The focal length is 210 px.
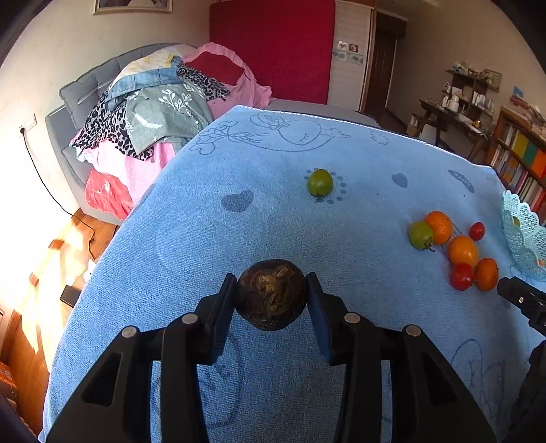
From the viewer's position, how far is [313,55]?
6.863 ft

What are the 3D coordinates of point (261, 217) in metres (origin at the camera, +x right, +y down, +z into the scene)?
(-0.009, -0.008, 0.201)

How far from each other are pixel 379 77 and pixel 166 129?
5.398 m

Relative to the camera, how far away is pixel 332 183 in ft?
0.719

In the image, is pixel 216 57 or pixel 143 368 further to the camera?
pixel 216 57

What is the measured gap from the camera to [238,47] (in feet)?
7.105

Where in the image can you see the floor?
(51, 259)

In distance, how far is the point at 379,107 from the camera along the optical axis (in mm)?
4129

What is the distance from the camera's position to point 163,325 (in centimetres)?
12.5

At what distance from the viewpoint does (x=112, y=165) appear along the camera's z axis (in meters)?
0.785

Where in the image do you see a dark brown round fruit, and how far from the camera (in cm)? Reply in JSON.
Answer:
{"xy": [271, 296], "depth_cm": 10.1}

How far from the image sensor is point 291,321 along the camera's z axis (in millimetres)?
105

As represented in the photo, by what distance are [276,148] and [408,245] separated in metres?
0.218

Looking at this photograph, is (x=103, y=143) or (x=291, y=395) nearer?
(x=291, y=395)

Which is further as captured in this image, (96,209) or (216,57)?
(216,57)

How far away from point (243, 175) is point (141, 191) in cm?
79.7

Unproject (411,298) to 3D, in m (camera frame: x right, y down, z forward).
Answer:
(0.124, 0.065, 0.148)

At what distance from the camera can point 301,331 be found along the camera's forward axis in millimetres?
132

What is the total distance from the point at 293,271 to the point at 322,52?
10.189 feet

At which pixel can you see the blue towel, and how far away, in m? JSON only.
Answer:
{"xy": [239, 239], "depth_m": 0.183}
